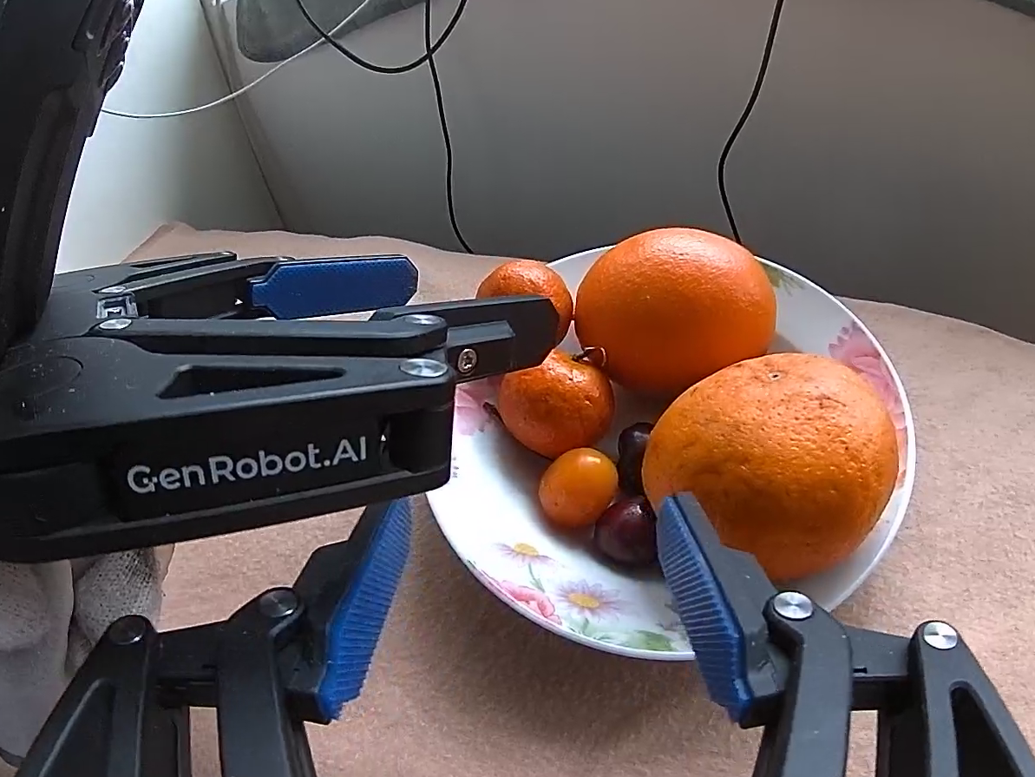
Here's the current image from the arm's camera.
Operator: Would the robot find the small kumquat too wide for its fingers, which open to 0.5 in?
Robot: yes
Operator: Which way, up or down in the image, would the small kumquat have to slide to end up at the white floral plate seen at (577,611)?
Robot: down
